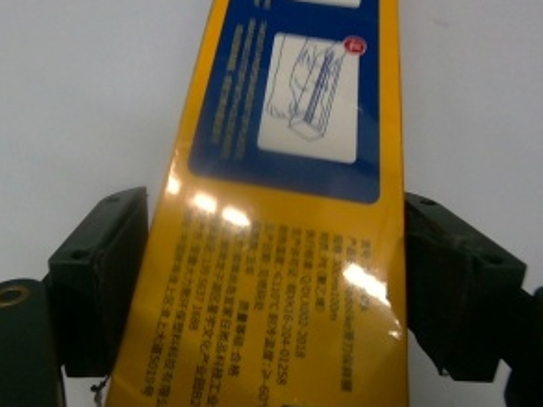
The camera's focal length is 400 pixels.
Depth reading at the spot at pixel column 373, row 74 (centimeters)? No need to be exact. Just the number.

10

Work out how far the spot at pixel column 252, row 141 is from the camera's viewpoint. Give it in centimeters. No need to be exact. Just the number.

9

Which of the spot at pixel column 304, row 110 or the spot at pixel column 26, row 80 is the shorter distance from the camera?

spot at pixel column 304, row 110

